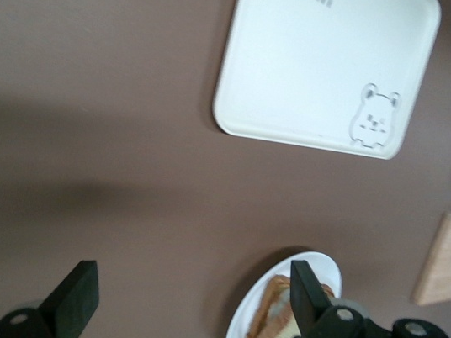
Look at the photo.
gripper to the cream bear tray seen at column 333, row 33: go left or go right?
right

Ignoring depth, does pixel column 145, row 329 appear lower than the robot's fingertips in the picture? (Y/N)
Y

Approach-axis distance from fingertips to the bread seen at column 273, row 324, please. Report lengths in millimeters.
252 mm

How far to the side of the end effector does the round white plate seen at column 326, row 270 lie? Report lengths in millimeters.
179 mm right

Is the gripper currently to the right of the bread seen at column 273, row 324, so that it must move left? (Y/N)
N

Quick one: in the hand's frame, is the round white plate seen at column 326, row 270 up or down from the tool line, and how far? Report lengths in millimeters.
160 mm down

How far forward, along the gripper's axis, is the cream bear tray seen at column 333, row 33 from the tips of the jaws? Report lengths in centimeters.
27.1 cm

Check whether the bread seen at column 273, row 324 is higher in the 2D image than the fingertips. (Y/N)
N

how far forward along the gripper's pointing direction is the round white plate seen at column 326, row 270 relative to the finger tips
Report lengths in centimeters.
32.0 cm

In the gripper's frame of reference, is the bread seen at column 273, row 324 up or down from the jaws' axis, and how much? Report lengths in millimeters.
202 mm down

